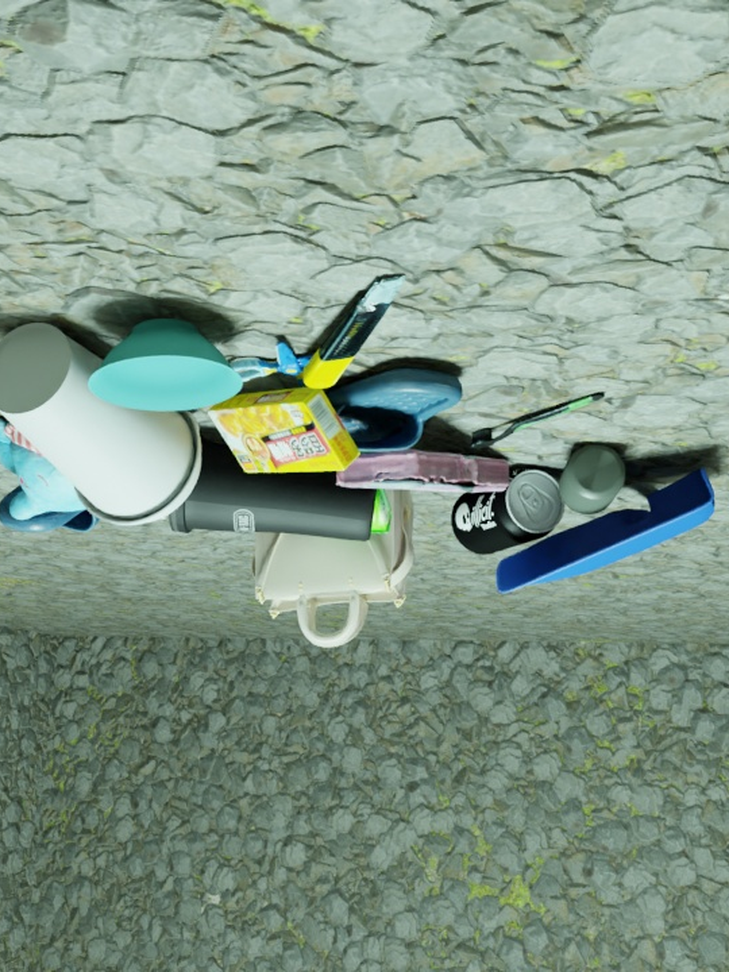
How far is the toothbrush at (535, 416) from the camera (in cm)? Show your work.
Edge pixels: (470, 443), (604, 397)
Actual size across the line of sight ~ 13.3 cm
Apparent size = sqrt((604 - 470)**2 + (443 - 397)**2) = 142 px
Focal length ~ 1240 px
Depth = focal length * actual size / apparent size = 1240 * 13.3 / 142 = 116.1 cm
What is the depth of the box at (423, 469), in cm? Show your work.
Edge pixels: (337, 472), (510, 480)
Actual size across the line of sight ~ 17.6 cm
Apparent size = sqrt((510 - 337)**2 + (480 - 472)**2) = 173 px
Depth = focal length * actual size / apparent size = 1240 * 17.6 / 173 = 126.2 cm
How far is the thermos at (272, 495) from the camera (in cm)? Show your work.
Edge pixels: (199, 474), (371, 537)
Actual size across the line of sight ~ 19.1 cm
Apparent size = sqrt((371 - 199)**2 + (537 - 474)**2) = 183 px
Depth = focal length * actual size / apparent size = 1240 * 19.1 / 183 = 129.4 cm
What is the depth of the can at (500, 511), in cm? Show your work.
Edge pixels: (455, 536), (560, 491)
Actual size across the line of sight ~ 13.1 cm
Apparent size = sqrt((560 - 455)**2 + (536 - 491)**2) = 114 px
Depth = focal length * actual size / apparent size = 1240 * 13.1 / 114 = 142.5 cm
